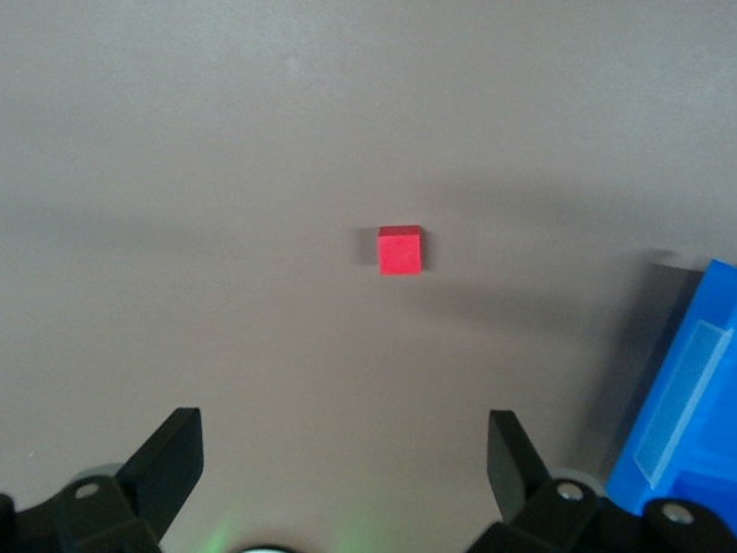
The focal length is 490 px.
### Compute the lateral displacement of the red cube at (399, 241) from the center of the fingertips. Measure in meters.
That's 0.029 metres to the right.

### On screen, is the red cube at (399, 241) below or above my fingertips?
In the image, the red cube at (399, 241) is above the fingertips.

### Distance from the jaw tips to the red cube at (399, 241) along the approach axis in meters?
Roughly 0.248 metres ahead of the tips.

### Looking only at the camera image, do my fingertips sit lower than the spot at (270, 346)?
Yes.

